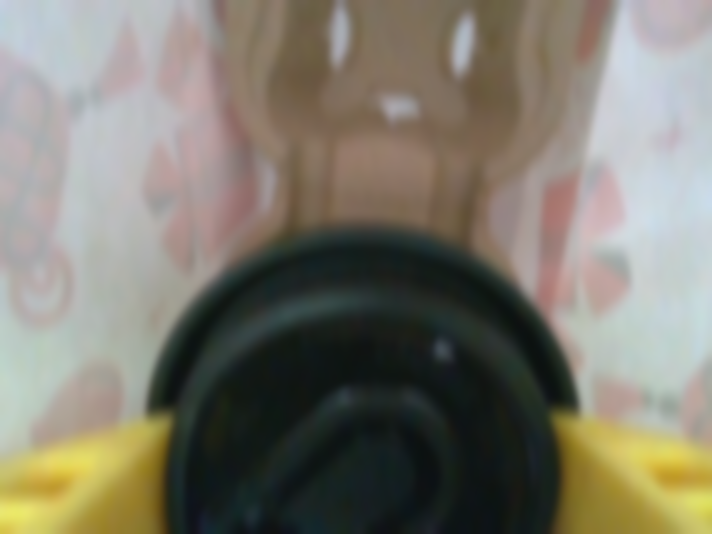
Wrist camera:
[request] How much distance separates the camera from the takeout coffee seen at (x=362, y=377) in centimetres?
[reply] 7
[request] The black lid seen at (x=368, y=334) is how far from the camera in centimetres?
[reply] 7
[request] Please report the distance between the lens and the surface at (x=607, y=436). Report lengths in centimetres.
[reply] 7
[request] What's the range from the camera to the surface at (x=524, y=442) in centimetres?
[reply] 8
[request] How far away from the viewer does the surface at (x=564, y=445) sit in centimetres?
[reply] 8
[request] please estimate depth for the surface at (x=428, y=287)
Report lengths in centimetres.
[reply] 8
